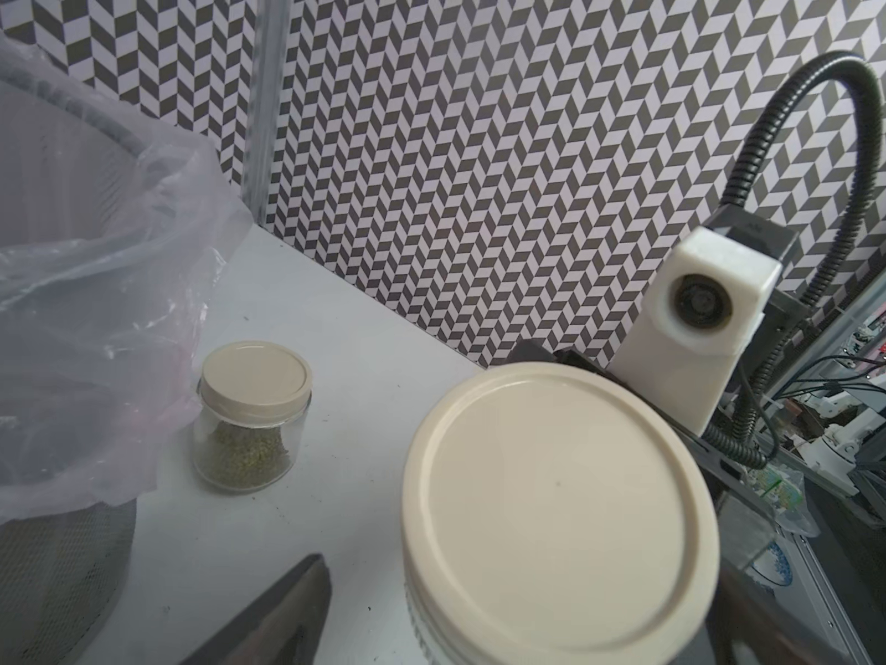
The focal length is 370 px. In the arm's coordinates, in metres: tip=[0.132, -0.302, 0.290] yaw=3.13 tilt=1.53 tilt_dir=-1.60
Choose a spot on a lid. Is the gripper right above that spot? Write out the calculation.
Lid: pixel (559, 516)
Going straight down, the gripper lands at: (489, 561)
Offset right in the image: about 0.005 m
Offset up in the image: about -0.003 m
Image right, in the arm's axes = (cos(yaw), sin(yaw)) = (cos(3.13), sin(3.13)) = (-1.000, 0.012)
Image up, in the arm's axes = (-sin(yaw), cos(yaw)) = (-0.012, -1.000)
Move = offset right * image right + offset up * image up = 0.005 * (-1.000, 0.012) + (-0.003) * (-0.012, -1.000) = (-0.005, 0.003) m
Goal = tip + move = (0.132, -0.302) + (-0.005, 0.003) = (0.127, -0.299) m
Distance to move = sqrt((-0.005)^2 + 0.003^2) = 0.006 m
Lined up (within 0.02 m)? 0.006 < 0.02, so yes
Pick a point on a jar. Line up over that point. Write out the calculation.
Jar: pixel (256, 384)
Going straight down, the gripper lands at: (489, 561)
Offset right in the image: about -0.139 m
Offset up in the image: about 0.190 m
Image right, in the arm's axes = (cos(yaw), sin(yaw)) = (cos(3.13), sin(3.13)) = (-1.000, 0.012)
Image up, in the arm's axes = (-sin(yaw), cos(yaw)) = (-0.012, -1.000)
Move = offset right * image right + offset up * image up = -0.139 * (-1.000, 0.012) + 0.190 * (-0.012, -1.000) = (0.137, -0.192) m
Goal = tip + move = (0.132, -0.302) + (0.137, -0.192) = (0.269, -0.494) m
Distance to move = sqrt(0.137^2 + (-0.192)^2) = 0.236 m
Lined up before moving (within 0.02 m)? 0.236 >= 0.02, so no
